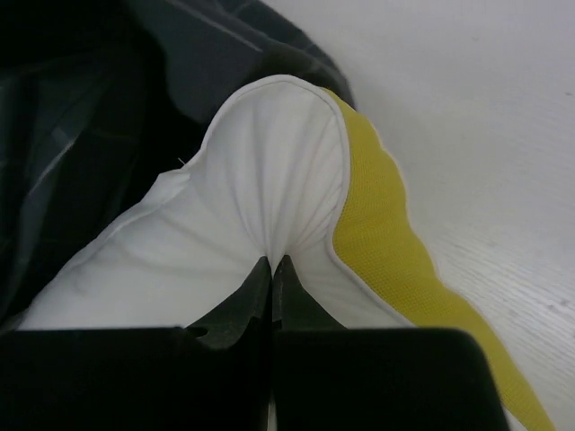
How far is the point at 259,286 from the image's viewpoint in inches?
4.19

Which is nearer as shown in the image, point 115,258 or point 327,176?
point 327,176

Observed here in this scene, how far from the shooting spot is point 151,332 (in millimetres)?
34

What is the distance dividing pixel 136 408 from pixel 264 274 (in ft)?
0.294

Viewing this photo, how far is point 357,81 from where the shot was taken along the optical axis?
27.7 centimetres

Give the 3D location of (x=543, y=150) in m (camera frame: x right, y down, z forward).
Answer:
(0.162, -0.044, 0.225)

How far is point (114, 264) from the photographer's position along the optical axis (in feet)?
0.785

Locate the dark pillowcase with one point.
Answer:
(100, 90)

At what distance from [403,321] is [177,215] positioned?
143mm

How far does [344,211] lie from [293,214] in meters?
0.024

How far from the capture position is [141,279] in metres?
0.229

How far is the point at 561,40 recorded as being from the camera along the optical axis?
0.789 ft

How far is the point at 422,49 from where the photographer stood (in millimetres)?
267

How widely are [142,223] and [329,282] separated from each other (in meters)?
0.138

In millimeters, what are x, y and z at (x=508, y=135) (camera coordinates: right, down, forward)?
(145, -56, 233)

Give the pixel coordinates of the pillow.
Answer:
(261,180)

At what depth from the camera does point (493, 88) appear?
0.801 feet

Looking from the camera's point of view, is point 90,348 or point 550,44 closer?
point 90,348

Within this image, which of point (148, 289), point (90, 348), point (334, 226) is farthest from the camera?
point (148, 289)
